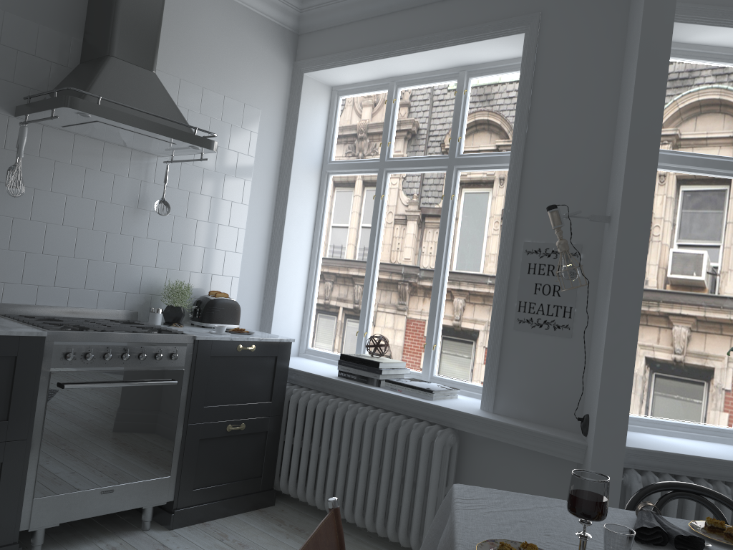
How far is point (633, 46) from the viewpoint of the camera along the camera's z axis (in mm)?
2865

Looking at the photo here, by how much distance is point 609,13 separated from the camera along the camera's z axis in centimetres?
312

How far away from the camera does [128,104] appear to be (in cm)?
318

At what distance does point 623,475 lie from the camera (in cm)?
291

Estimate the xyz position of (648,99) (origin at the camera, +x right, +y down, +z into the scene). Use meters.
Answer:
(1.21, -0.75, 2.72)

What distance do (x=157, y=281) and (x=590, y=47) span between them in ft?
9.07

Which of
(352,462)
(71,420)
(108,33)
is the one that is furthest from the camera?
(352,462)

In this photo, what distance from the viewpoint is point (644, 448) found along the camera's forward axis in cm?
285

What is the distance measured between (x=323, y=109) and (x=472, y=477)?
2811 mm

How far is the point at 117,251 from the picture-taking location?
367 cm

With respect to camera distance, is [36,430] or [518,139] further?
[518,139]

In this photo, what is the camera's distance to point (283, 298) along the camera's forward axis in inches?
180

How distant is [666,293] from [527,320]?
76 cm

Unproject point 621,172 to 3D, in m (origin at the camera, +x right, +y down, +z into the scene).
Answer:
(1.12, -0.45, 2.78)

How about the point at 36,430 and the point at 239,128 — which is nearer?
the point at 36,430

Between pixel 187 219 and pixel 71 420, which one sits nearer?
pixel 71 420

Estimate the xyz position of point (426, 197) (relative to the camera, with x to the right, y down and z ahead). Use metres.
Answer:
(0.39, -0.51, 4.16)

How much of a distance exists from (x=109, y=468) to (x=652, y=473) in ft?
8.38

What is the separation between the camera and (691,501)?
2.78 m

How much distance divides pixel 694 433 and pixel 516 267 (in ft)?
4.08

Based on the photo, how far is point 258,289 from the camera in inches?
177

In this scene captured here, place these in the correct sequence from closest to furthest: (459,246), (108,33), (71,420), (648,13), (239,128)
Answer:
(648,13) < (71,420) < (108,33) < (459,246) < (239,128)

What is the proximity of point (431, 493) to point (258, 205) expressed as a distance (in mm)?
2278
